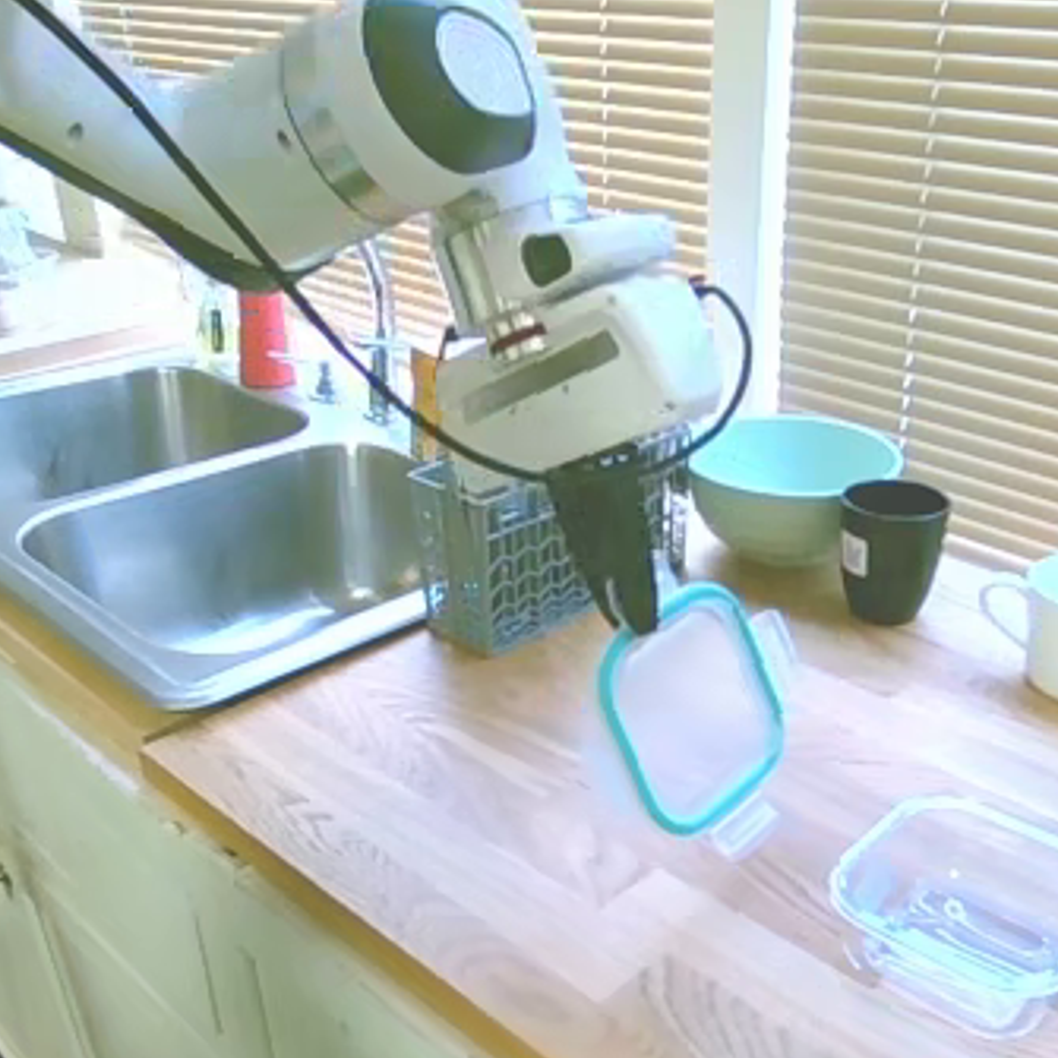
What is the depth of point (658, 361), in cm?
58.2
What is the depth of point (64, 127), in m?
0.503
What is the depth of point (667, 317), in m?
0.590
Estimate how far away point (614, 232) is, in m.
0.589
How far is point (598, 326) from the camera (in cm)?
61.0
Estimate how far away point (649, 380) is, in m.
0.591
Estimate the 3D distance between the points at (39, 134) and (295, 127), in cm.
10.2
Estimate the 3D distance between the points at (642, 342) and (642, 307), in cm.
1.6
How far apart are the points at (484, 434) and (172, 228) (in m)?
0.196
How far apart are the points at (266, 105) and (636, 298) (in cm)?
18.0
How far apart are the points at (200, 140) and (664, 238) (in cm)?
21.6
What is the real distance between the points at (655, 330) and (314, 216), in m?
0.163
